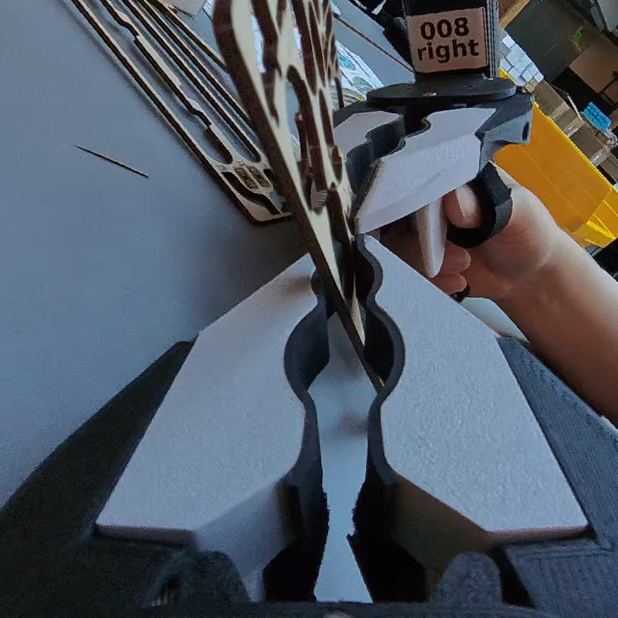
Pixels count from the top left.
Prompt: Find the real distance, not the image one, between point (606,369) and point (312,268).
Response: 297 mm or so.

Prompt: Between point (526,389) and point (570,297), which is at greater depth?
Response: Point (570,297), it's more distant.

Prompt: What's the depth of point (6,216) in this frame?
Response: Depth: 146 mm.

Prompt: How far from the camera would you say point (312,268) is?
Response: Its depth is about 118 mm.

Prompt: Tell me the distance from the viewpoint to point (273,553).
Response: Roughly 78 mm from the viewpoint.

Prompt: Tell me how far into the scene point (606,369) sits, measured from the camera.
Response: 330 mm from the camera.

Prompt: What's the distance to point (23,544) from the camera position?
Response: Depth: 68 mm.

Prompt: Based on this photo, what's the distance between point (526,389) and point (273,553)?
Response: 47 mm

